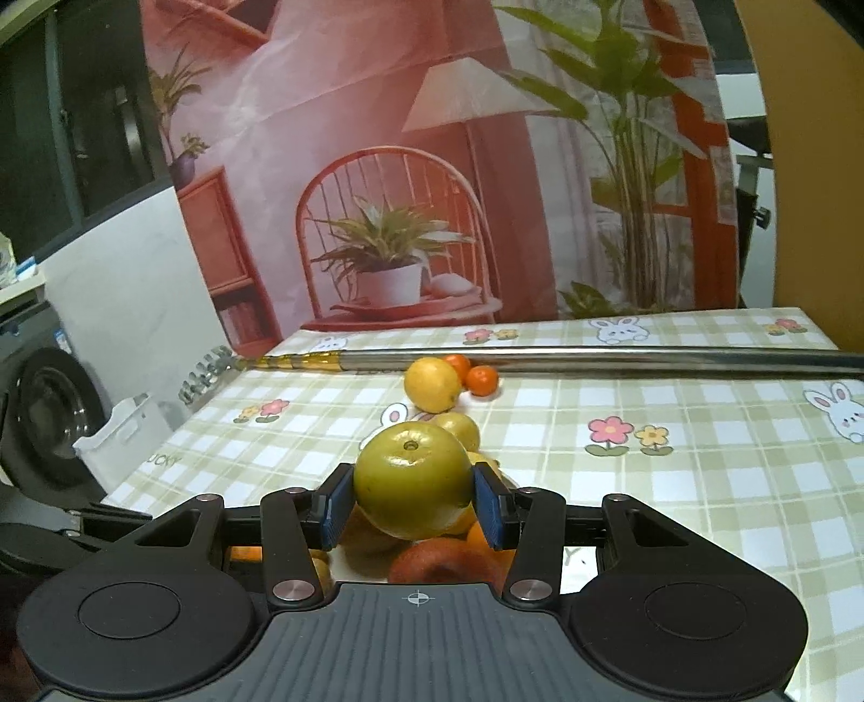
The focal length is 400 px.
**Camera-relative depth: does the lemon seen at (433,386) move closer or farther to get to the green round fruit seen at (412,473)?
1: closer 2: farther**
1

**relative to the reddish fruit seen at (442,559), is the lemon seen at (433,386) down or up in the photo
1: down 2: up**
2

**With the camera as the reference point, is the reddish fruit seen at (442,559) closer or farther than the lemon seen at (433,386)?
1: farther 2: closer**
2

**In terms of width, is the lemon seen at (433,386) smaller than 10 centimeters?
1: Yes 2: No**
1

